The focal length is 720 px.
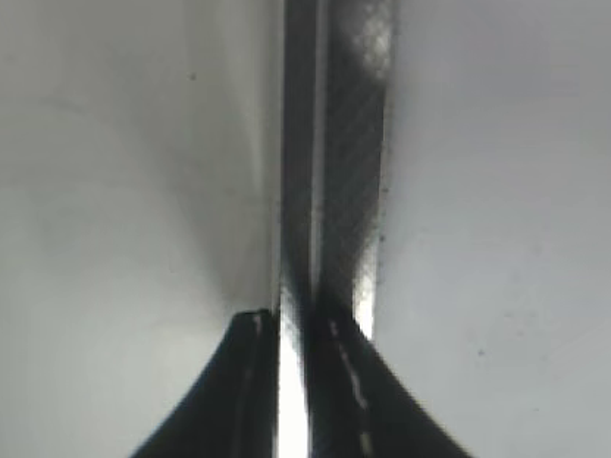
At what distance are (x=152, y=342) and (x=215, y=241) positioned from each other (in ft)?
0.076

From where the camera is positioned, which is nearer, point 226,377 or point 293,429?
point 226,377

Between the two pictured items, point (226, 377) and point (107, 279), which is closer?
point (226, 377)

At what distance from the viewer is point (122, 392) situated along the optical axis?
13.3 cm

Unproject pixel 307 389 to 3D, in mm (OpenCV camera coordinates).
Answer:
(0, 27, 124)

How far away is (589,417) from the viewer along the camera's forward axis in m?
0.144

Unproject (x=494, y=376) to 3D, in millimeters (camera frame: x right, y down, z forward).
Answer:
(34, 27, 137)

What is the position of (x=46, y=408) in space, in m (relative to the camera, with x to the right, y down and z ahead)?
(-0.047, 0.033, 0.133)

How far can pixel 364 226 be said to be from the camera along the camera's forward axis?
0.394 ft

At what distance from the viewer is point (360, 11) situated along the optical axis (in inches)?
4.13

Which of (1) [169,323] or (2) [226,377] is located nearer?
(2) [226,377]

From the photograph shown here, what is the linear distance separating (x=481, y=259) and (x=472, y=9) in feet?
0.139

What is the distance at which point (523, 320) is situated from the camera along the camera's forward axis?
0.132m

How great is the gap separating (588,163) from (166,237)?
7.0 cm

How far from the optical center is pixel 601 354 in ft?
0.452

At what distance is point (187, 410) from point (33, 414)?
0.194ft

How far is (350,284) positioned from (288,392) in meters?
0.024

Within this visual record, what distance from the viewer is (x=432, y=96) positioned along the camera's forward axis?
11.2 cm

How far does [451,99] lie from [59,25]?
0.198 feet

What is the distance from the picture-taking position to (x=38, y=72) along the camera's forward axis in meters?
0.105

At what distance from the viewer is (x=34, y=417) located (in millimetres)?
133
